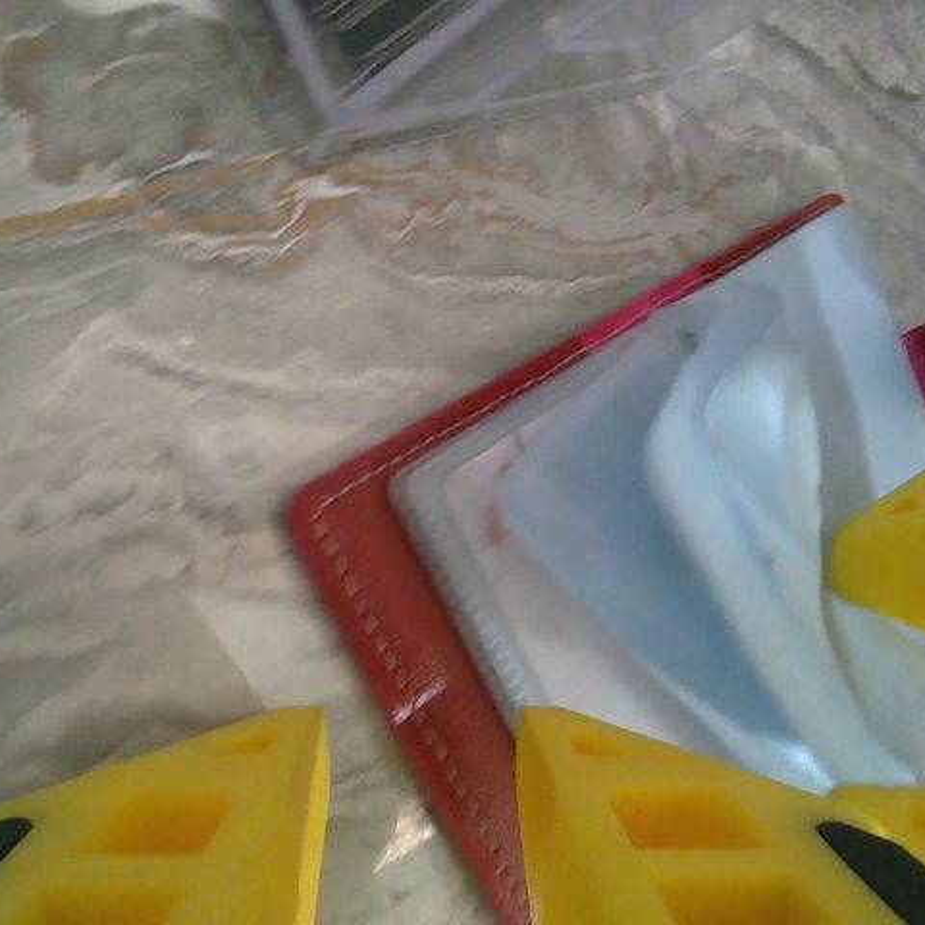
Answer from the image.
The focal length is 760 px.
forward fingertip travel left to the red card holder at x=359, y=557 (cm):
2
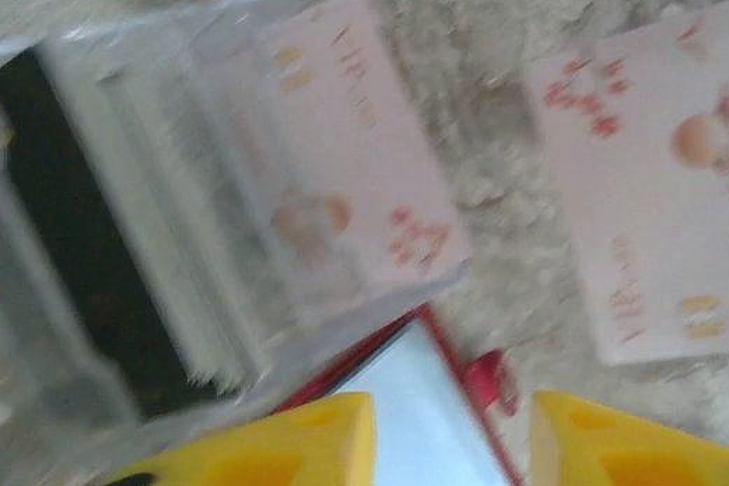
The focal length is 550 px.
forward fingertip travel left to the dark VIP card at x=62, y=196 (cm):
5
